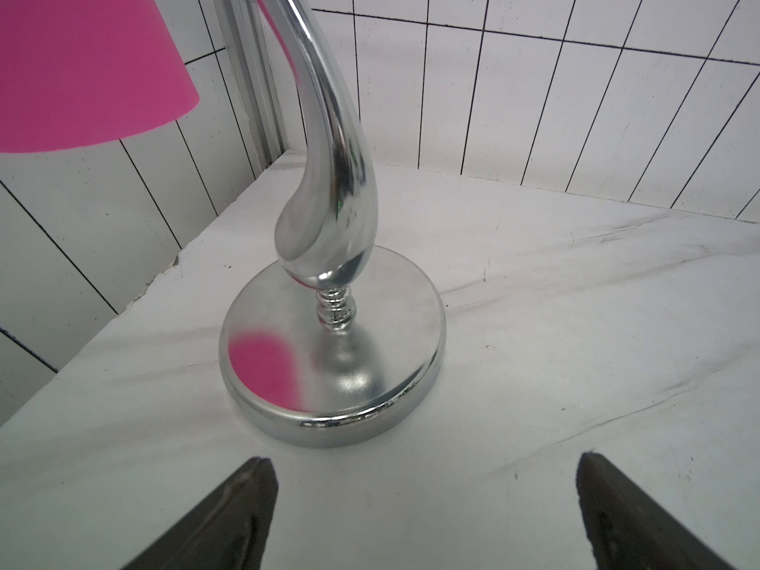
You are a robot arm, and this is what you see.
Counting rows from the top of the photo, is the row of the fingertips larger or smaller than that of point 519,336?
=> larger
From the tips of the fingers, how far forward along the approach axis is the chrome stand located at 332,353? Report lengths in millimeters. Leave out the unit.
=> 92
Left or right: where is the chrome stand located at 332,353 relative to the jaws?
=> left
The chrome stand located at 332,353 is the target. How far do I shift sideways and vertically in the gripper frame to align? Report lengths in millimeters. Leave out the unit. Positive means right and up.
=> -47, -33
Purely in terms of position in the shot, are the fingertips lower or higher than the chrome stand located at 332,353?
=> lower
